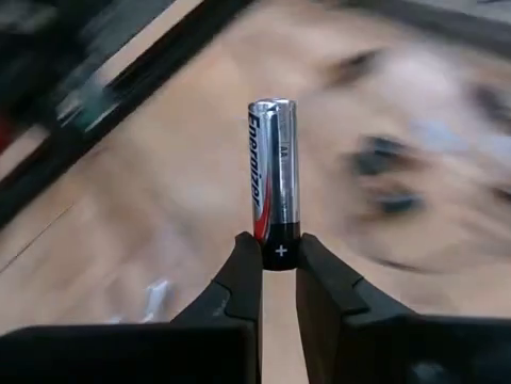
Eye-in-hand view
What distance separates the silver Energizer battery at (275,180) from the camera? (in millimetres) 97 mm
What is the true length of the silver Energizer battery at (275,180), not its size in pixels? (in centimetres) 4.8 cm
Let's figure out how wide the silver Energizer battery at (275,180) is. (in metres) 0.013 m
